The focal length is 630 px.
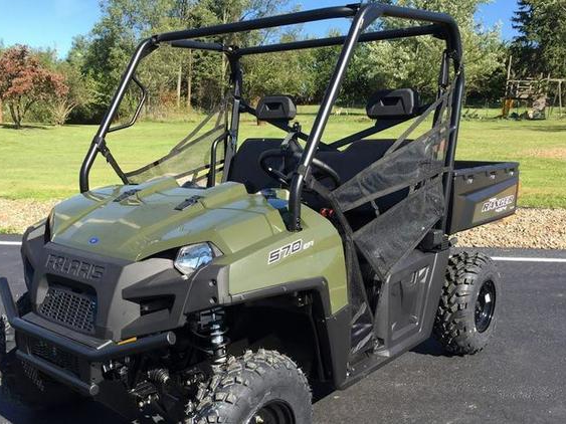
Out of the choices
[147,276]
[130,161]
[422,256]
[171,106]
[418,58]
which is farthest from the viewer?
[171,106]

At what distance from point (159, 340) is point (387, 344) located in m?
1.43

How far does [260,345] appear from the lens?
2.88m

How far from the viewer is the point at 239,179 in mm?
4060

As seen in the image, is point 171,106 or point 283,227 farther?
point 171,106

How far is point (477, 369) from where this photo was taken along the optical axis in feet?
12.6

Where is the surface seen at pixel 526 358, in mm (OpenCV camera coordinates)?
(1512, 910, 3970)

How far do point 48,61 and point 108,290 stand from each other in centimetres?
4636

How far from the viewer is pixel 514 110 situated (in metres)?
48.8

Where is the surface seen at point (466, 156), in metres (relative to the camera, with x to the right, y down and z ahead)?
(4.84, -1.47, 16.76)

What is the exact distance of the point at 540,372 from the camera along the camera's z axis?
12.3 feet

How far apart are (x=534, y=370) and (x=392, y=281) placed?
1.25 m

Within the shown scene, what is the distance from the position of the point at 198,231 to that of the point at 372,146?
1.82 metres

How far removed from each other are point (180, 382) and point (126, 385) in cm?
23

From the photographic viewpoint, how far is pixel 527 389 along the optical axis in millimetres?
3542

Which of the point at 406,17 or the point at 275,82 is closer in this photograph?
the point at 406,17

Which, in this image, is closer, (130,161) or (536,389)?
(536,389)

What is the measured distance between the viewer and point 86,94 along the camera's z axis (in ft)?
143

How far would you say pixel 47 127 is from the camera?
35371 mm

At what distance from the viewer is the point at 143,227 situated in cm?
250

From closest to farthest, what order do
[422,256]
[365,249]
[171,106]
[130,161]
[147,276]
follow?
[147,276] → [365,249] → [422,256] → [130,161] → [171,106]

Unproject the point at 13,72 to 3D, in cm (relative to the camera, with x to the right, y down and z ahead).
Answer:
(-1413, -730, 3275)

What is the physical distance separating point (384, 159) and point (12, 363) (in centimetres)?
201
